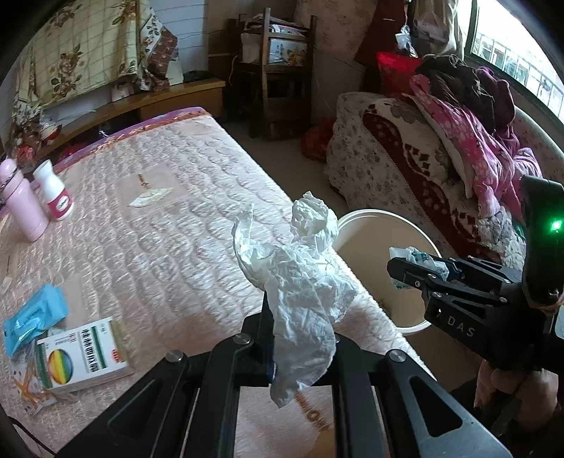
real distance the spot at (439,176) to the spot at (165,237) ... 688 mm
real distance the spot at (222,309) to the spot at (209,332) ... 26 mm
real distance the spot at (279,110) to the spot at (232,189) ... 1134 mm
